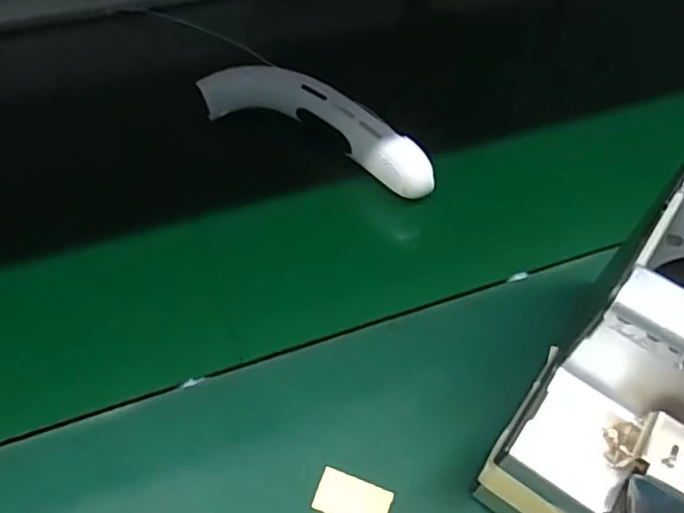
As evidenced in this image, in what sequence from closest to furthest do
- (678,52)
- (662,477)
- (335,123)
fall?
(662,477) < (335,123) < (678,52)

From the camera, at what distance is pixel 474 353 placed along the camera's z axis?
1.274 ft

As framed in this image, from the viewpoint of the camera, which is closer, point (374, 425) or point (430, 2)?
point (374, 425)

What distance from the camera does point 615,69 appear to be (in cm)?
95.9

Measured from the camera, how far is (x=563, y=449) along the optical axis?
30.2 cm

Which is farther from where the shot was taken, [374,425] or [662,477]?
[374,425]

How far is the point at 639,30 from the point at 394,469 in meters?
0.84

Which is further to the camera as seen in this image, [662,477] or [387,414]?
[387,414]

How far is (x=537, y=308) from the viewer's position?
1.321 ft

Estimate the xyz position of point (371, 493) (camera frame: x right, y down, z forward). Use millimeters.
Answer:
(16, 133, 341)

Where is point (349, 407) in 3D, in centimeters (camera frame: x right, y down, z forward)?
(0.5, 9.1, 36.6)

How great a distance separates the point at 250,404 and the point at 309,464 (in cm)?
5.1

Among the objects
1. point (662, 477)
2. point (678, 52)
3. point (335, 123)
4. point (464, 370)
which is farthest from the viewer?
point (678, 52)

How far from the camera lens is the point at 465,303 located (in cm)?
41.5

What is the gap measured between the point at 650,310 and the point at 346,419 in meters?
0.18

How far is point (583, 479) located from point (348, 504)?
0.409 feet

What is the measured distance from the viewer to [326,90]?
471 millimetres

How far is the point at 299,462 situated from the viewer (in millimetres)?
347

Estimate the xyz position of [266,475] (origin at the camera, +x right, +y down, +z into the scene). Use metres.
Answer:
(-0.042, 0.123, 0.342)

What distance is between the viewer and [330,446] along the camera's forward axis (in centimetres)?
35.4

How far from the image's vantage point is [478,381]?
37.7cm

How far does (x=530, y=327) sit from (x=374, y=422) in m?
0.12
